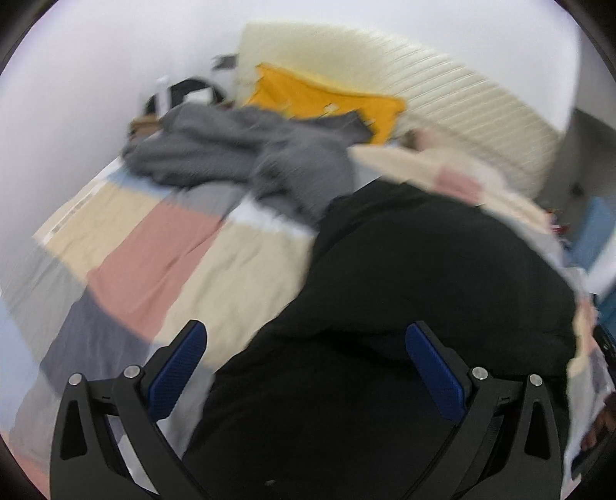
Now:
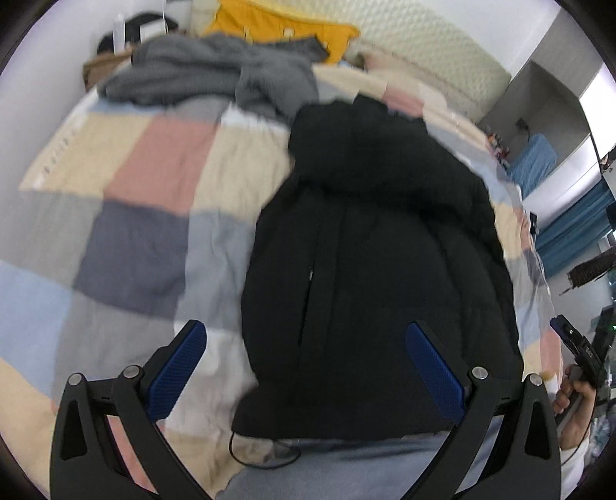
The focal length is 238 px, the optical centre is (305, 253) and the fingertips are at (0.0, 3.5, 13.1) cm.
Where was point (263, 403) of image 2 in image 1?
out of view
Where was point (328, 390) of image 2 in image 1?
out of view
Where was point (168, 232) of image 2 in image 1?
[125, 358]
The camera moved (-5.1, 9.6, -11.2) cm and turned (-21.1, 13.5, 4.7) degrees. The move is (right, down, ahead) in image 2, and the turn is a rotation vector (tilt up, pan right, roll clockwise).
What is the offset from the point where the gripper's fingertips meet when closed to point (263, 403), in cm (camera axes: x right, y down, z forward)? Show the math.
In image 1: out of view, so can't triangulate
Estimated depth ~ 20.6 cm
Right of the camera ~ -4.3 cm
Down from the camera ~ 15.4 cm
From the fingertips = (right, down, depth) - fingertips = (-4.3, 15.4, 20.6) - (0.0, 3.5, 13.1) = (-4.3, 11.9, 7.5) cm
Between the fingers? no
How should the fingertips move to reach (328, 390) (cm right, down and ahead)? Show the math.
In image 1: out of view, so can't triangulate
Estimated depth ~ 21.4 cm
Right of the camera ~ 2.5 cm
Down from the camera ~ 14.0 cm
From the fingertips = (right, down, depth) - fingertips = (2.5, 14.0, 21.4) - (0.0, 3.5, 13.1) = (2.5, 10.5, 8.3) cm
Between the fingers? no
